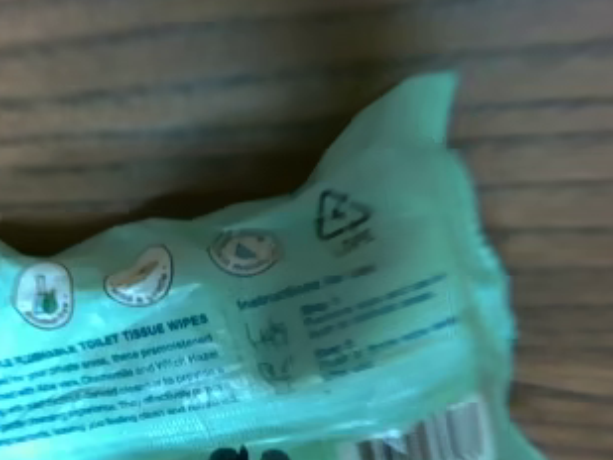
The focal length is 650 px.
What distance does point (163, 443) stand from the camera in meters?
0.117

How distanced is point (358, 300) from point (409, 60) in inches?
1.78

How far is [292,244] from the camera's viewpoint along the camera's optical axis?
0.108 m

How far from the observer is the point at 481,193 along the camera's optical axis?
0.128m

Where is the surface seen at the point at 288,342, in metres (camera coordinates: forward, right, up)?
(0.110, -0.003, -0.019)

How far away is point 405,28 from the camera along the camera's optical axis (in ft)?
0.389

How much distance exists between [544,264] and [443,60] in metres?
0.045

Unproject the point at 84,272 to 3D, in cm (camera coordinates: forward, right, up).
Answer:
(10.8, -3.9, -0.7)

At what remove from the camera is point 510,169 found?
0.414ft

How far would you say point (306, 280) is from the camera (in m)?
0.108

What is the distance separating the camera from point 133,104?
0.124 metres

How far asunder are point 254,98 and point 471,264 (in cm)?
5.0

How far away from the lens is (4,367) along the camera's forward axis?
0.369 feet

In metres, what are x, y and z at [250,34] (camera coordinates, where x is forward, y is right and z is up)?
(0.119, -0.010, 0.036)

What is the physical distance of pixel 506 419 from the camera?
0.123 metres

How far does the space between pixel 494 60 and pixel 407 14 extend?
18 mm

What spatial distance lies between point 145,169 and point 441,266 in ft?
0.198

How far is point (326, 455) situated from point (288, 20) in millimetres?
80
